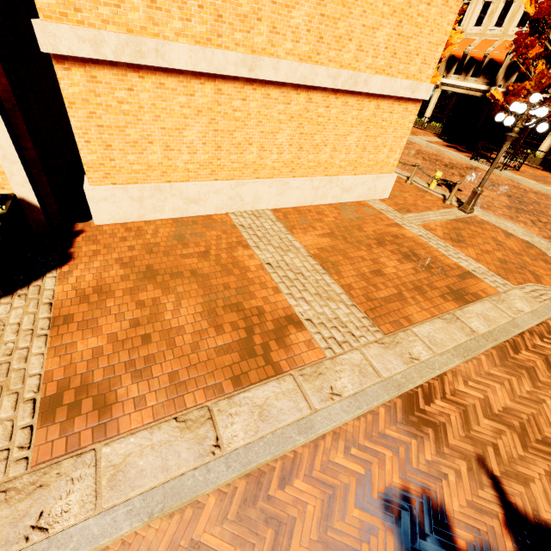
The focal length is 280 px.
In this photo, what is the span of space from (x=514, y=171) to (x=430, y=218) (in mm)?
12475

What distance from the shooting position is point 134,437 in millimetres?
3158

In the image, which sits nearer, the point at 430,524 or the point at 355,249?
the point at 430,524

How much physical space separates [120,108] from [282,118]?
3.59m

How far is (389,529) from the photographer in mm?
2949

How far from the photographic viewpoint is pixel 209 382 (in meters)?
3.81

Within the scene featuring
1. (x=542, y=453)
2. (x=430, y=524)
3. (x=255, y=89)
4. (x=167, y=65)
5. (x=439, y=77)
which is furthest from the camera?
(x=439, y=77)

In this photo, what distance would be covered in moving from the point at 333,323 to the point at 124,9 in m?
6.38

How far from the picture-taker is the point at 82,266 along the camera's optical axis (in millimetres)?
5250

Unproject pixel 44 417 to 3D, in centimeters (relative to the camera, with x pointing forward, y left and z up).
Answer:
(323, 271, -166)

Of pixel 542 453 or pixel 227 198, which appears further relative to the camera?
pixel 227 198

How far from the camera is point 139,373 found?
12.4 ft

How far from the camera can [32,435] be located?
3.04 m

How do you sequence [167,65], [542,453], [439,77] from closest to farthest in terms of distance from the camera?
[542,453]
[167,65]
[439,77]

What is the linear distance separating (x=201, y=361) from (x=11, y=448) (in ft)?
7.01

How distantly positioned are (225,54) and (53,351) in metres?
6.07

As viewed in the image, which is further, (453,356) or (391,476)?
(453,356)

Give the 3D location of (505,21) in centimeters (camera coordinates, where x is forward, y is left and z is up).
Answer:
(1953, -1633, 1804)

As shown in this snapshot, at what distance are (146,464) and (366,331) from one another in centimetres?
372

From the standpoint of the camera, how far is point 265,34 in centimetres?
564

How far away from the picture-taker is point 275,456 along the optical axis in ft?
10.6

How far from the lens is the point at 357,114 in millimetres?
7695

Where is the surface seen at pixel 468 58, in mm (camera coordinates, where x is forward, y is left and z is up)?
(21953, -15401, 17254)
